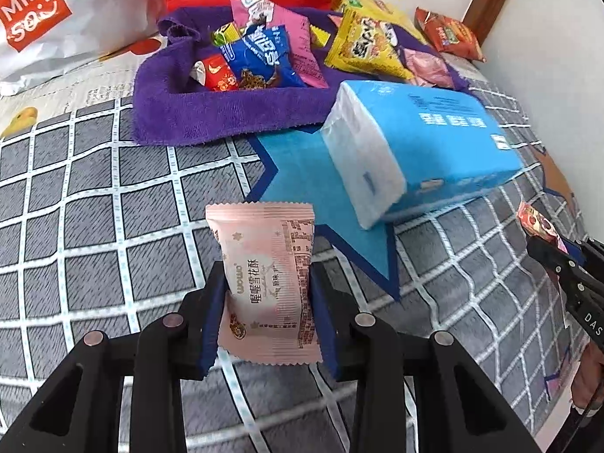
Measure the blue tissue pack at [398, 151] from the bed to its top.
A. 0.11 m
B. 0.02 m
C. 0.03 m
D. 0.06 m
D
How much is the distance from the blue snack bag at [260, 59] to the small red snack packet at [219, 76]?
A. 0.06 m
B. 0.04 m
B
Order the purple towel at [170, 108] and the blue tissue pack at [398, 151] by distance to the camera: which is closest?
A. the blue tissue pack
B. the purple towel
A
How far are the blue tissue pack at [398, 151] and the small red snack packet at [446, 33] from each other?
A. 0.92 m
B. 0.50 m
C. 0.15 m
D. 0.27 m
B
